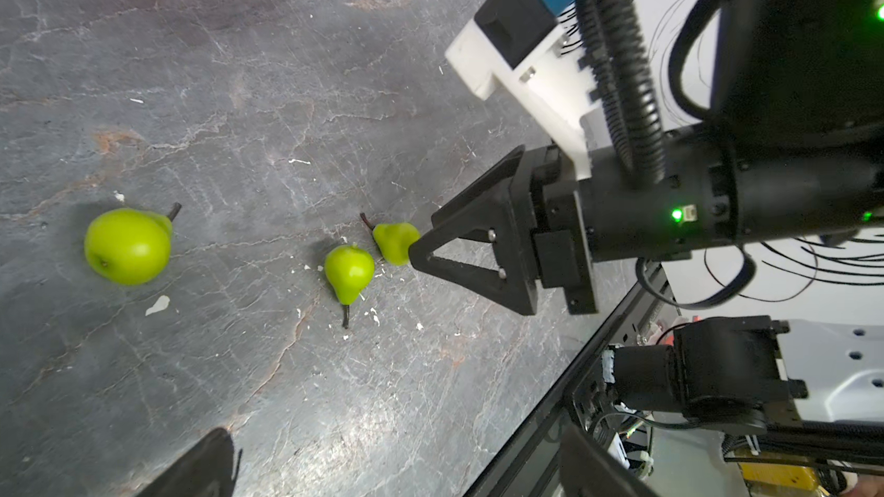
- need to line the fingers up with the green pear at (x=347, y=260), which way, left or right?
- Left.
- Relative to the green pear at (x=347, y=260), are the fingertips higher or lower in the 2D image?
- Lower.
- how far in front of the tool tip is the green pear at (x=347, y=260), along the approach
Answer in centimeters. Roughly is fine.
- ~13 cm.
